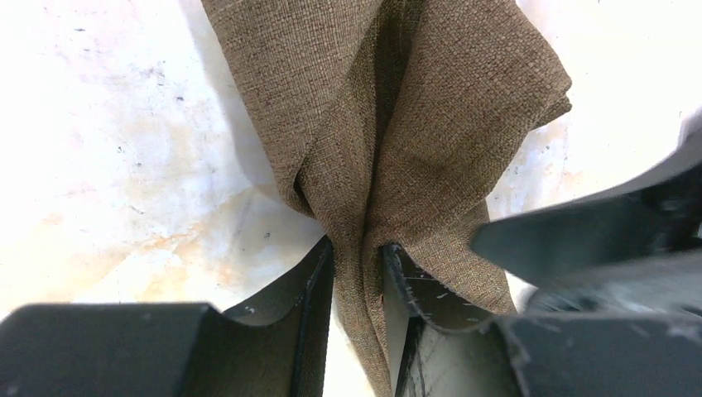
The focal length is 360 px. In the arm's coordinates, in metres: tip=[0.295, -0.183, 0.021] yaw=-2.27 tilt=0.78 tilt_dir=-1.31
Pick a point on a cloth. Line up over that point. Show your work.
Cloth: at (398, 90)
Spot straight below the gripper: (356, 244)
Gap right in the image: about 0.018 m
Gap up in the image: about 0.062 m
Image right, in the arm's axes = (cos(yaw), sin(yaw)) = (cos(-2.27), sin(-2.27)) = (-0.644, -0.765)
Image up, in the arm's axes = (-sin(yaw), cos(yaw)) = (0.765, -0.644)
Move = gap right * image right + gap up * image up = 0.018 * (-0.644, -0.765) + 0.062 * (0.765, -0.644) = (0.036, -0.054) m
New position = tip + move = (0.295, -0.183) + (0.036, -0.054) = (0.331, -0.237) m
Distance to move = sqrt(0.036^2 + (-0.054)^2) = 0.065 m
Lined up before moving (within 0.02 m)? 0.065 >= 0.02, so no
